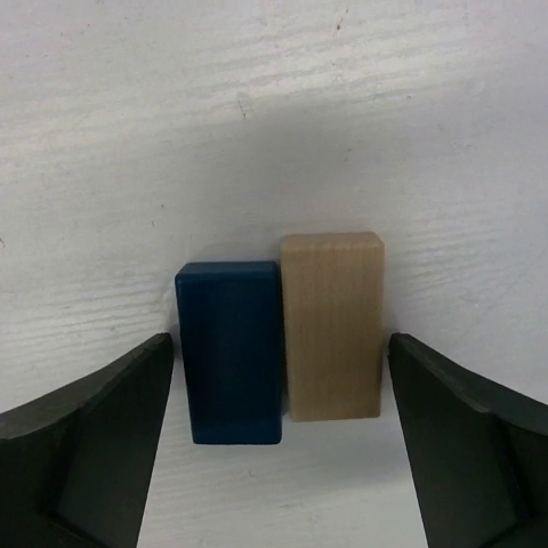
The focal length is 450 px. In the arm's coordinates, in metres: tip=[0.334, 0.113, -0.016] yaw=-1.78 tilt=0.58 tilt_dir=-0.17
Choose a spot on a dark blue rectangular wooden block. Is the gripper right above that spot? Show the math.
Dark blue rectangular wooden block: at (231, 352)
Spot straight below the gripper: (284, 335)
Gap right in the image ≈ -0.016 m
Gap up in the image ≈ 0.001 m
Image right, in the arm's axes = (cos(yaw), sin(yaw)) = (cos(-1.78), sin(-1.78)) = (-0.208, -0.978)
Image up, in the arm's axes = (-sin(yaw), cos(yaw)) = (0.978, -0.208)
Move = gap right × image right + gap up × image up = -0.016 × (-0.208, -0.978) + 0.001 × (0.978, -0.208) = (0.004, 0.015) m
Target = tip + move = (0.334, 0.113) + (0.004, 0.015) = (0.338, 0.128) m
Length of the move = √(0.004² + 0.015²) = 0.016 m
Lined up (within 0.02 m)? 0.016 < 0.02, so yes
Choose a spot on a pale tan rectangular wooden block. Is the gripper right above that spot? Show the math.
Pale tan rectangular wooden block: at (332, 325)
Spot straight below the gripper: (284, 335)
Gap right in the image ≈ 0.015 m
Gap up in the image ≈ 0.009 m
Image right, in the arm's axes = (cos(yaw), sin(yaw)) = (cos(-1.78), sin(-1.78)) = (-0.208, -0.978)
Image up, in the arm's axes = (-sin(yaw), cos(yaw)) = (0.978, -0.208)
Move = gap right × image right + gap up × image up = 0.015 × (-0.208, -0.978) + 0.009 × (0.978, -0.208) = (0.006, -0.017) m
Target = tip + move = (0.334, 0.113) + (0.006, -0.017) = (0.340, 0.096) m
Length of the move = √(0.006² + (-0.017)²) = 0.018 m
Lined up (within 0.02 m)? 0.018 < 0.02, so yes
